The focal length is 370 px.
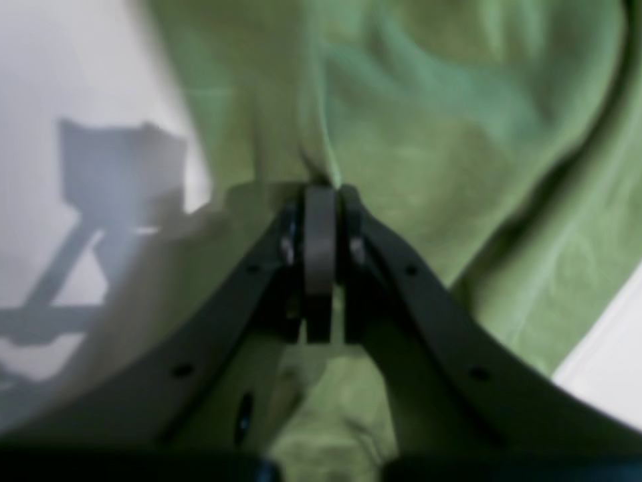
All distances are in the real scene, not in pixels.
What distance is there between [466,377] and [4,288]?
0.602ft

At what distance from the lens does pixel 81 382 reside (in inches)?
6.75

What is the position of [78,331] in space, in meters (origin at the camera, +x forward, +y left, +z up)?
(0.166, 0.108, -0.040)

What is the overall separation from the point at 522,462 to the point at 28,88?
18.1 cm

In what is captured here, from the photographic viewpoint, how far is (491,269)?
167 mm

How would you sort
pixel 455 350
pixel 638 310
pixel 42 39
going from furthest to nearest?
pixel 638 310 > pixel 42 39 > pixel 455 350

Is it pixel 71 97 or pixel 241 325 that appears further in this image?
pixel 71 97

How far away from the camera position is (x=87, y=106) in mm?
142

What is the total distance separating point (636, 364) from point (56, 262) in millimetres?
343

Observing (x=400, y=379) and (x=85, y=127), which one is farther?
(x=85, y=127)

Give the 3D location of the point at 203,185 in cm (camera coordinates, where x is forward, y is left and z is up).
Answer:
(14.9, 4.7, 2.3)

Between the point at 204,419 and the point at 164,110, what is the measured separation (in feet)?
0.42

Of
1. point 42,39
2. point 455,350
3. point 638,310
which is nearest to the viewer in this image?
point 455,350

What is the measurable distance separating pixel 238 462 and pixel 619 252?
0.714 feet

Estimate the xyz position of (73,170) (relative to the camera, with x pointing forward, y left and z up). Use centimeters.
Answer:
(14.7, 9.8, 2.8)

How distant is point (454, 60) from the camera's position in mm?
143

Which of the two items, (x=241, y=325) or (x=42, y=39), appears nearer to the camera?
(x=241, y=325)

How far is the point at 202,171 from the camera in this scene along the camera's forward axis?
14.8 centimetres

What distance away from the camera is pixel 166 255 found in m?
0.16

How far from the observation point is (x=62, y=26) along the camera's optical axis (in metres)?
0.13

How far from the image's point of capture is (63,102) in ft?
0.46

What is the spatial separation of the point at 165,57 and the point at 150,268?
0.09 meters

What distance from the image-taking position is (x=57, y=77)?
137 millimetres
